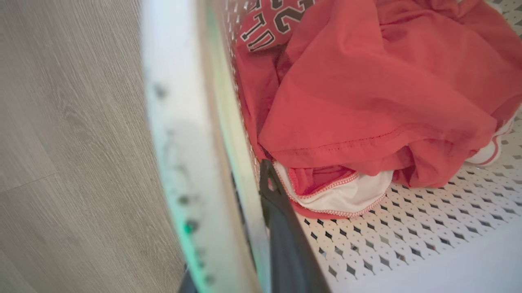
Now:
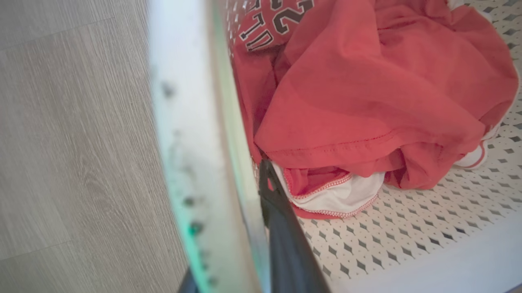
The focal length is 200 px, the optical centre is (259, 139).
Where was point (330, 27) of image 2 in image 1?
moved
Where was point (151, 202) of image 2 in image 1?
[130, 133]
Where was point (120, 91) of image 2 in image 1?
[89, 23]
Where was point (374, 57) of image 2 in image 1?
moved
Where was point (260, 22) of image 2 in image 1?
moved
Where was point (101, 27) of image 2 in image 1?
out of view
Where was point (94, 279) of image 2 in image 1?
[83, 209]
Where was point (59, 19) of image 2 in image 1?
out of view
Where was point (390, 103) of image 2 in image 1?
moved
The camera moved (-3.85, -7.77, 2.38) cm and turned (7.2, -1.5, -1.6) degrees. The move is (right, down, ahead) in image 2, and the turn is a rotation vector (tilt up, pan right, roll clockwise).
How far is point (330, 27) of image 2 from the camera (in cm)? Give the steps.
Same point in image 1: it moved, so can't triangulate
Estimated depth ≈ 9.9 cm
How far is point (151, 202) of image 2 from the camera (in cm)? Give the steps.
Same point in image 1: (130, 133)
Lens distortion: small
With the camera's turn undone = (130, 133) rotated by (-7.2, 1.5, 1.6) degrees = (137, 155)
Disparity in y = 155 - 202 = -47 px
Pixels from centre = 155 - 139 = 16 px
Depth = (focal length × move down - pixels from centre × move ahead) / disparity = (200 × (-7.77) - 16 × 2.38) / (-47) = (-1554 - 38.08) / (-47) = -1592.08 / (-47) = 33.9 cm
